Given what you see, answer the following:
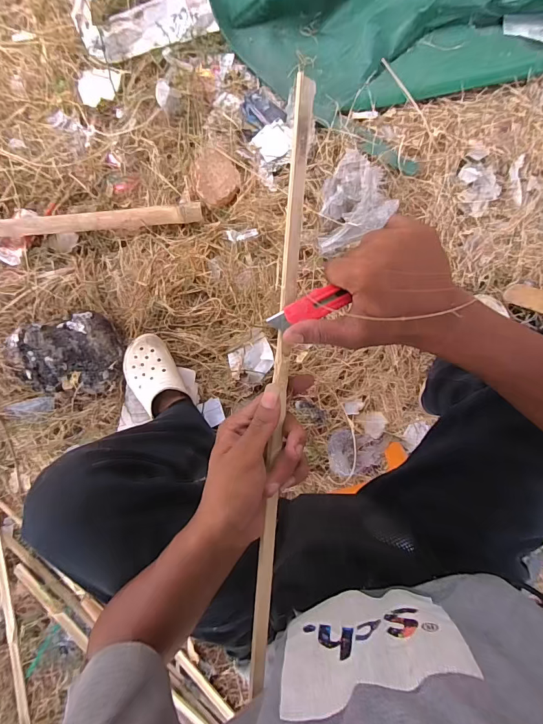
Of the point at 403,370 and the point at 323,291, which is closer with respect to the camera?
the point at 323,291

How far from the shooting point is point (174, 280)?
815 mm

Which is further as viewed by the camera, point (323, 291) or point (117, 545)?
point (117, 545)

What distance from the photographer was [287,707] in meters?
0.265

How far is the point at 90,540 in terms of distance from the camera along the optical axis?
1.239 ft

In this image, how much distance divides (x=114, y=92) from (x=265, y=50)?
0.359 m

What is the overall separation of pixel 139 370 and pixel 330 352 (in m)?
0.400

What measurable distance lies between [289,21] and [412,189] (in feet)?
1.632

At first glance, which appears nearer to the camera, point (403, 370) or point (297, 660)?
point (297, 660)

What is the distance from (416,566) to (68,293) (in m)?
0.841

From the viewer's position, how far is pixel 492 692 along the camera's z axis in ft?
0.770

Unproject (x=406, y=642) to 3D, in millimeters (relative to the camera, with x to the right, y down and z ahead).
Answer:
(106, 221, 294)

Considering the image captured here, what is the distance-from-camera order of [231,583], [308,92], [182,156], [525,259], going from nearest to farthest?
[308,92]
[231,583]
[525,259]
[182,156]

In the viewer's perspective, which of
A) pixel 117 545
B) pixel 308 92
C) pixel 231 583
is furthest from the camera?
pixel 231 583

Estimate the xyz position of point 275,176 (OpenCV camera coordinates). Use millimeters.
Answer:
(9, -409, 822)

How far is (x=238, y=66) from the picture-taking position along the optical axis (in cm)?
84.9

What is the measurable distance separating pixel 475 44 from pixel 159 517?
1071mm

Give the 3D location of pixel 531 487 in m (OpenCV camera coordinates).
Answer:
(0.270, 0.130, 0.388)

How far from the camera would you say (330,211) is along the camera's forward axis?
77.9 centimetres

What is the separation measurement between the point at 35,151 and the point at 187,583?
100.1cm

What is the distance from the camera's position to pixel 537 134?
74.6cm

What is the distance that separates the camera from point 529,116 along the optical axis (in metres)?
0.749

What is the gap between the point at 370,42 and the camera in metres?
0.794
